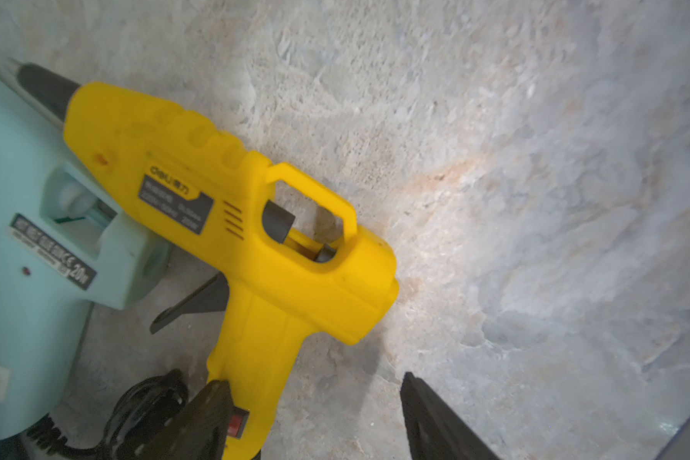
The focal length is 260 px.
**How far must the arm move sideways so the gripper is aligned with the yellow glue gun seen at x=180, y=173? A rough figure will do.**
Left 3 centimeters.

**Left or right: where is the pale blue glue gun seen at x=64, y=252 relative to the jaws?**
Left.

